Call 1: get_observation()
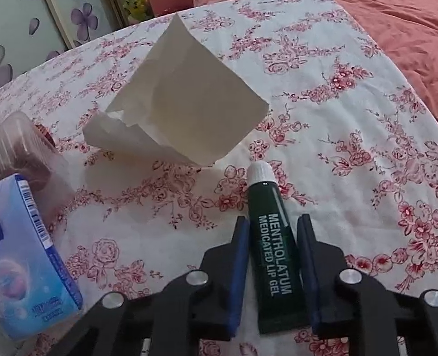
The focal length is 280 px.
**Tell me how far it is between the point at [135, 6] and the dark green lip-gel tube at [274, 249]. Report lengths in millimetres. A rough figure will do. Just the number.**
2379

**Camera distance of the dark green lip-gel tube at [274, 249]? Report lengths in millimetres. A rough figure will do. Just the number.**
113

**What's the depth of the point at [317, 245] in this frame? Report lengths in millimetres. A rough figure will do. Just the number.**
94

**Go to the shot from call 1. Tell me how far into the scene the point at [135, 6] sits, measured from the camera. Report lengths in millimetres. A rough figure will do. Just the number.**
1889

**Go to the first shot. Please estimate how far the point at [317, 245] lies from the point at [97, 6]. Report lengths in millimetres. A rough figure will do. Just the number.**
2393

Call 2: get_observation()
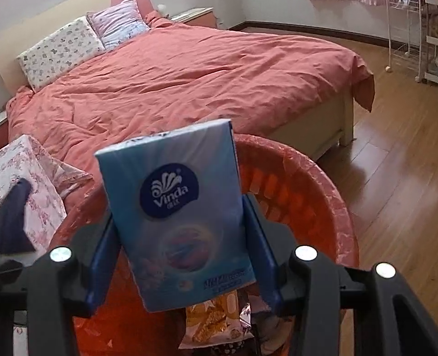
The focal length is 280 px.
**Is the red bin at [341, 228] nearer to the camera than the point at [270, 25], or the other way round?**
red bin at [341, 228]

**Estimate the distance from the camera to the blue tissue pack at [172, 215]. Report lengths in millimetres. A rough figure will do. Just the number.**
97

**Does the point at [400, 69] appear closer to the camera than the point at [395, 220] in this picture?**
No

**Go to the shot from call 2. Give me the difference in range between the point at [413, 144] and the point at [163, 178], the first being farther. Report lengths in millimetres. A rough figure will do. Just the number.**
1018

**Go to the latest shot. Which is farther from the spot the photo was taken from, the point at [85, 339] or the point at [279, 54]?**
point at [279, 54]

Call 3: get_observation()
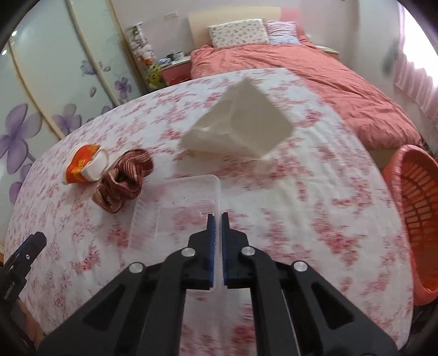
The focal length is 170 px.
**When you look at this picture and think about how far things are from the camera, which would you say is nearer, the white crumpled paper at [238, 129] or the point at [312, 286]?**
point at [312, 286]

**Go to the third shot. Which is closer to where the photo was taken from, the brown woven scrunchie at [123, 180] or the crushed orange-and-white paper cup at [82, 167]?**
brown woven scrunchie

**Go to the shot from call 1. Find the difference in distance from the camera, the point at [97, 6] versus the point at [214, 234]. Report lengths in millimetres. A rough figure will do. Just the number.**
1625

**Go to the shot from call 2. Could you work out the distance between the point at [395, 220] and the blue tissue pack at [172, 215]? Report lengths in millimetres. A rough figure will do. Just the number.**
1079

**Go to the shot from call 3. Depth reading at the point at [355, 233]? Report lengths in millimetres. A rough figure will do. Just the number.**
111

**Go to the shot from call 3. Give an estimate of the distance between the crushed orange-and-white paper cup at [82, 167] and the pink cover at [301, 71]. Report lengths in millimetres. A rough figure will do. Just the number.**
1302

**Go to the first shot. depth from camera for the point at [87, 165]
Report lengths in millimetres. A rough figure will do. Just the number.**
195

